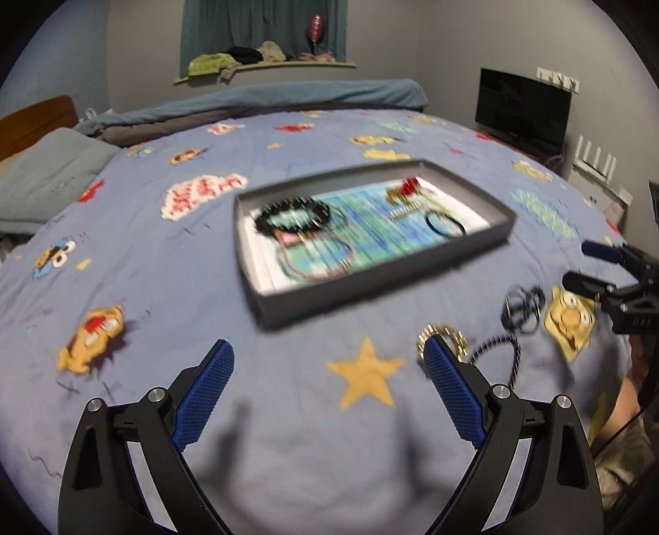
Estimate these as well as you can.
<question>Estimate how far from the lens point <429, 473> is. I need it in centimeters.</question>
<answer>10.9</answer>
<question>Estimate how far from the lens point <202, 108> is. I need it in centimeters.</question>
<answer>84.3</answer>
<question>Estimate how far from the lens point <316, 58> is. I need it in centimeters.</question>
<answer>180.4</answer>
<question>Estimate how far from the lens point <297, 233> is. I need it in centimeters.</question>
<answer>26.7</answer>
